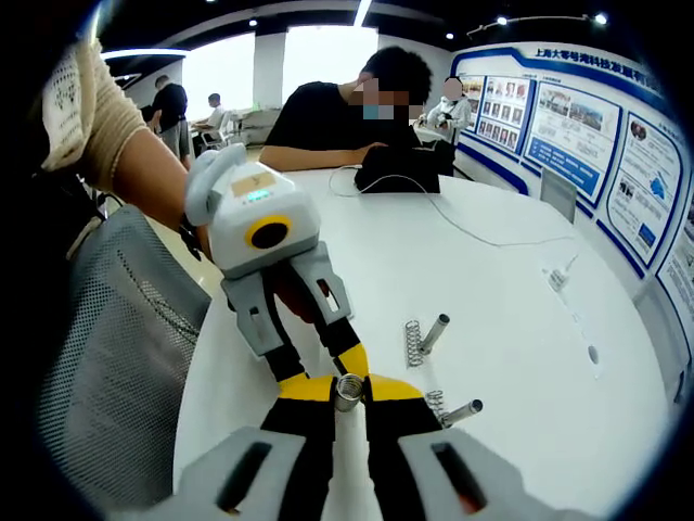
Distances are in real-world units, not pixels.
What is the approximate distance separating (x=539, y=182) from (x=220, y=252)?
9.310 ft

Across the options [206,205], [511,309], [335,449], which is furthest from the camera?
[511,309]

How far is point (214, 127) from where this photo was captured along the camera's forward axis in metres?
2.712

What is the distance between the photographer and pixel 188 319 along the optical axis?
23.2cm

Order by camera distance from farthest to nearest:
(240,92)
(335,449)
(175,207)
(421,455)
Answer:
(240,92), (175,207), (335,449), (421,455)

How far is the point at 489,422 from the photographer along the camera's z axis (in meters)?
0.162

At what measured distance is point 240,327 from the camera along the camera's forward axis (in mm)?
143

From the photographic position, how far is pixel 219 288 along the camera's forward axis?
10.62 inches

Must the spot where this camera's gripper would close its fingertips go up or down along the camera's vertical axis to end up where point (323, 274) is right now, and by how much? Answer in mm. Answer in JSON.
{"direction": "up", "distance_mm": 57}

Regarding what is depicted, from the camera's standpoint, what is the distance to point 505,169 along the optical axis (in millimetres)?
2269

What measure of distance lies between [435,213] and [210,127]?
3.965 metres

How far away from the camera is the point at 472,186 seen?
26.49 inches

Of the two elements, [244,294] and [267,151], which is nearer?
[244,294]

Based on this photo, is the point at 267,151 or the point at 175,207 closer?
the point at 175,207

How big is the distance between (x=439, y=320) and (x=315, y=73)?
176.33 inches

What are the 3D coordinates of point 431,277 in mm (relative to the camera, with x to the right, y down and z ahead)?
(115, 14, 317)

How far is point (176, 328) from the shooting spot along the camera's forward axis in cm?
22.9

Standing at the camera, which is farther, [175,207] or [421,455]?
[175,207]

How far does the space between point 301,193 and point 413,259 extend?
0.256 metres

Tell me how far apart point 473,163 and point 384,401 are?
3.843 m

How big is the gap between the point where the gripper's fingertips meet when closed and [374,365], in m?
0.097

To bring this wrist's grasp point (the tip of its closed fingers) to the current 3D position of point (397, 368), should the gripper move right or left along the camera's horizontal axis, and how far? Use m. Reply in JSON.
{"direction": "right", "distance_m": 0.043}

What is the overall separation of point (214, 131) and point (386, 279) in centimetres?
400.4

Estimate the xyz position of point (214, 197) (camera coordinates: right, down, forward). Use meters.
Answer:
(-0.082, -0.042, 0.114)

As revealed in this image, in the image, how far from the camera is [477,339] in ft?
0.791

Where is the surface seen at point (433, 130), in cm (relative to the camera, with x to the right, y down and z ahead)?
(86.8, -145.3, 200.0)

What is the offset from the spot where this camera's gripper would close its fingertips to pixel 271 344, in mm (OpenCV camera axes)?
(-59, -9, 19)
